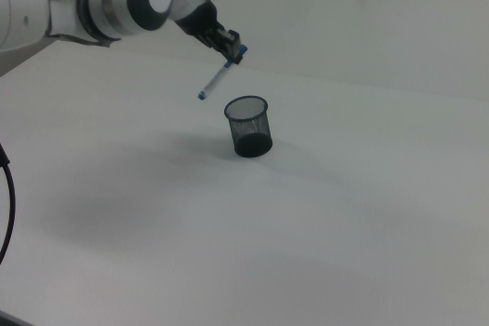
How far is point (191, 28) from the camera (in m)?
0.995
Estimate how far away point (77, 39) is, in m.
0.891
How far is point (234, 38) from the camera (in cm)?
102.1
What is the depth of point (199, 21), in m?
0.988
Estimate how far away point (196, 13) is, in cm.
97.5
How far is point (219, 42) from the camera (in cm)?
105.4
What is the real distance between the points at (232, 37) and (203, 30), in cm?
5.5
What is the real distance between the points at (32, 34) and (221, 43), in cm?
44.1
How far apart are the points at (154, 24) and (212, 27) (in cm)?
17.0
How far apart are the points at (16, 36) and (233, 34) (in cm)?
43.7
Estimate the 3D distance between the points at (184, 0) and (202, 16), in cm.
5.4
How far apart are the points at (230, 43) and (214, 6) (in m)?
0.071
